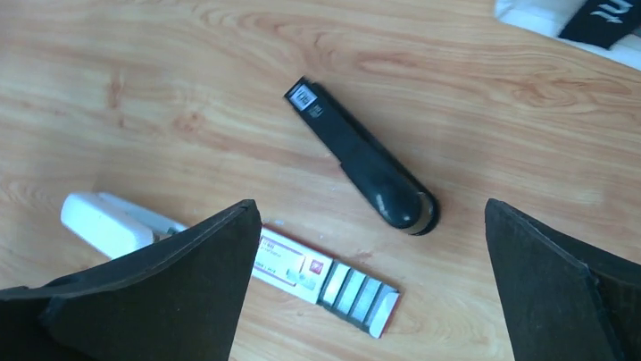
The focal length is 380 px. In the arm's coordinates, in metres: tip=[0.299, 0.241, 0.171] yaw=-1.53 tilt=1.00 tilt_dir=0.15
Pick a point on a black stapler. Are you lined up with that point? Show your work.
Black stapler: pixel (400, 199)
Going straight down, the gripper lands at: (390, 209)
Error right in the image ≈ 0.006 m
Error up in the image ≈ 0.006 m
Image right, in the arm's axes = (cos(yaw), sin(yaw)) = (cos(-1.53), sin(-1.53)) = (0.041, -0.999)
Image up, in the arm's axes = (-sin(yaw), cos(yaw)) = (0.999, 0.041)
Move = error right × image right + error up × image up = 0.006 × (0.041, -0.999) + 0.006 × (0.999, 0.041) = (0.006, -0.006) m
Target = tip + move = (0.299, 0.241) + (0.006, -0.006) = (0.305, 0.235) m
Length of the move = √(0.006² + (-0.006)²) = 0.008 m
Lined up (within 0.02 m)? 0.008 < 0.02, so yes
